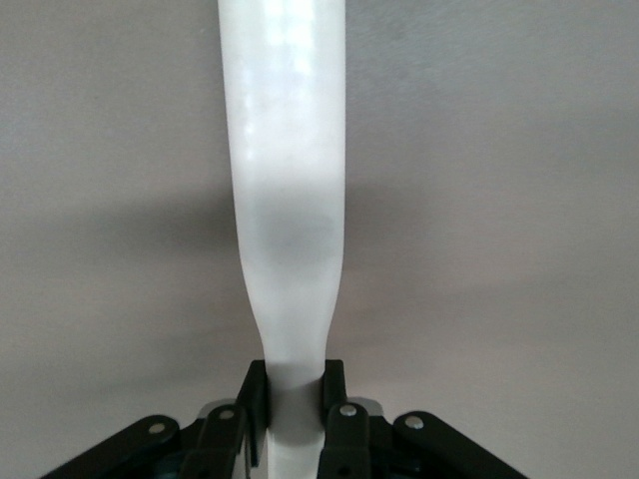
Which is the more faraway one, pixel (244, 95) or pixel (508, 295)? Answer in a sentence.
I think pixel (508, 295).
If I'm looking through this camera, how far away is pixel (550, 119)? Answer in a sentence.
The camera is 17.2 cm from pixel (550, 119).
please estimate depth for pixel (497, 178)
Answer in a sentence.
It's 17.9 cm away.
